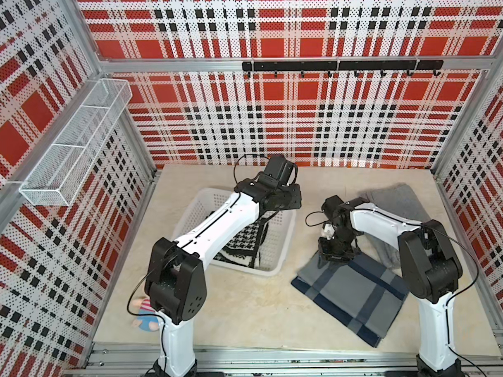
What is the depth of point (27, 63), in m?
0.680
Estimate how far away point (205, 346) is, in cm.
82.8
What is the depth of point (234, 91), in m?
1.014
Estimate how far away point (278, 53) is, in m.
0.897
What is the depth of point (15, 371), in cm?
63.8
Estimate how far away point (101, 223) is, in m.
0.951
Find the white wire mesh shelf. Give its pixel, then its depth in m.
(56, 179), 0.697 m
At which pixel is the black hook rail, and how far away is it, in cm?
(330, 66), 90.0 cm
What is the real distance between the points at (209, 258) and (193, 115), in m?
0.720
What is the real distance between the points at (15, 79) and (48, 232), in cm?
34.5
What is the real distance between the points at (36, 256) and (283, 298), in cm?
62.8
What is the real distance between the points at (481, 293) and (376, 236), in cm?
52.3
